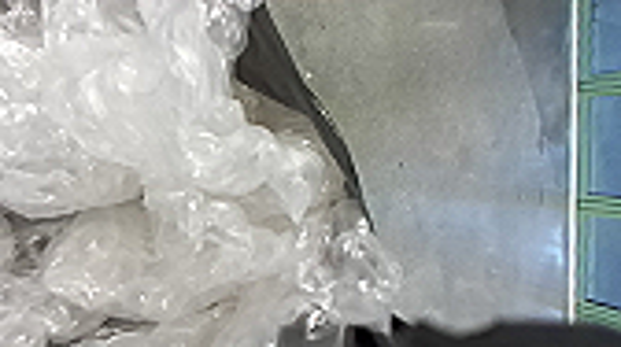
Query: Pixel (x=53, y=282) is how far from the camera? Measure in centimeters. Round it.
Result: Depth: 15 cm.
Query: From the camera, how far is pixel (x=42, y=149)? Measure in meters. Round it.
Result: 0.13 m.
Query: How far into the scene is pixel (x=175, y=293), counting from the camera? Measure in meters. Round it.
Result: Depth: 0.15 m.
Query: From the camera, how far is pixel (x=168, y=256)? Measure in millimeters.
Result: Close to 149 mm.
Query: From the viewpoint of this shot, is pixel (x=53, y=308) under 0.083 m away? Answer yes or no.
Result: No
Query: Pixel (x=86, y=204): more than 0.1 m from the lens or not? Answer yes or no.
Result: Yes
